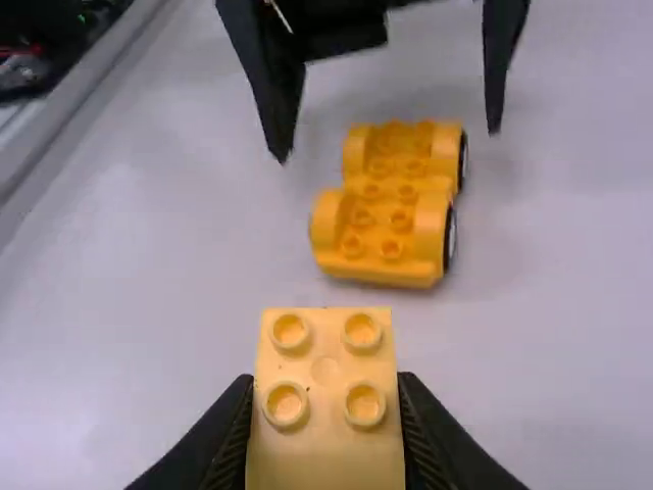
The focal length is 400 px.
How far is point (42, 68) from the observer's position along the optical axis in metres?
0.330

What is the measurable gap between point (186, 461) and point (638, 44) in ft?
1.017

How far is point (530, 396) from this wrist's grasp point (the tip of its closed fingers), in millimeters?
78

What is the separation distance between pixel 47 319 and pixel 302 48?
0.667 ft

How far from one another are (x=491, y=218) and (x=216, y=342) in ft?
0.445

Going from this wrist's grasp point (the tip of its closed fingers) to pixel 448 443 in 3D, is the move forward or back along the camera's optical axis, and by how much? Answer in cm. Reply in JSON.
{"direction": "back", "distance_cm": 3.4}

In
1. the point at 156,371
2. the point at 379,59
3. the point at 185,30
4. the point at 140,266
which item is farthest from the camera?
the point at 185,30

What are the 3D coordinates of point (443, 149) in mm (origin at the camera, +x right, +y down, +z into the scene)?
(51, -45, 177)

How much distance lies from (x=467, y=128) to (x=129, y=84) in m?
0.341

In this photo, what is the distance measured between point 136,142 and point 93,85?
0.106m

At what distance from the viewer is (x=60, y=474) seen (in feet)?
0.515

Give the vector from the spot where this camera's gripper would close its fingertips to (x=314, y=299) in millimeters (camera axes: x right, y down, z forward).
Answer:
(-6, -13, 84)

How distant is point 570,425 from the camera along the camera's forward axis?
4.90 inches

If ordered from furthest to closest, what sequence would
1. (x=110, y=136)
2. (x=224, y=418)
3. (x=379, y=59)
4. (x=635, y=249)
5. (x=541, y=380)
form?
1. (x=110, y=136)
2. (x=379, y=59)
3. (x=635, y=249)
4. (x=541, y=380)
5. (x=224, y=418)

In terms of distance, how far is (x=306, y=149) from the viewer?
25.1 cm

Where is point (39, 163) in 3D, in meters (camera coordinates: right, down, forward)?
(-0.226, -0.067, 0.310)

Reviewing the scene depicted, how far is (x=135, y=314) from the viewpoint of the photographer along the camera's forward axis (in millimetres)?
200

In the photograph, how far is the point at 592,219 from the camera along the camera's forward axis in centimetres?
16.8

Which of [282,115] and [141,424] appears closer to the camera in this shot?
[141,424]

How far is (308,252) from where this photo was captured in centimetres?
19.7

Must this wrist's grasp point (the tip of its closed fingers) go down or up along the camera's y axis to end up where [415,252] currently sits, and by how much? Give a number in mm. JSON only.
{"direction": "up", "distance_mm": 34}

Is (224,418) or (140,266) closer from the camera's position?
(224,418)

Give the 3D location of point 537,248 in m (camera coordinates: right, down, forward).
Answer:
(0.088, -0.001, 0.167)

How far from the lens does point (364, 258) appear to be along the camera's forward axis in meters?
0.160

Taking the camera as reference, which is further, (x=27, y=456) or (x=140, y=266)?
(x=140, y=266)

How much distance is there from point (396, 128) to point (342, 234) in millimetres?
69

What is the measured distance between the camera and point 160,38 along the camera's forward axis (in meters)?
0.463
